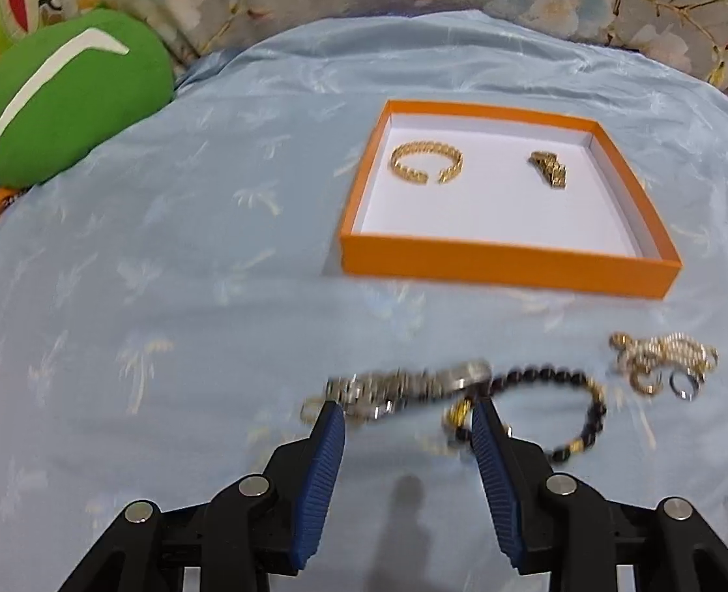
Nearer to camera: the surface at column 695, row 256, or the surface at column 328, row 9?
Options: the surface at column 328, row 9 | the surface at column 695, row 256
the surface at column 695, row 256
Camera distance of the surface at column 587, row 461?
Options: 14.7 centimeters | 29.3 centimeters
14.7 centimeters
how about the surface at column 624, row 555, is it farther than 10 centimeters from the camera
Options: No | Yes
No
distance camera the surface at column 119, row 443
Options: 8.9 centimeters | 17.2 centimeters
17.2 centimeters
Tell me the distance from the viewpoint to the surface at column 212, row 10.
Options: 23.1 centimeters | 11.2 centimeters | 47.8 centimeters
47.8 centimeters
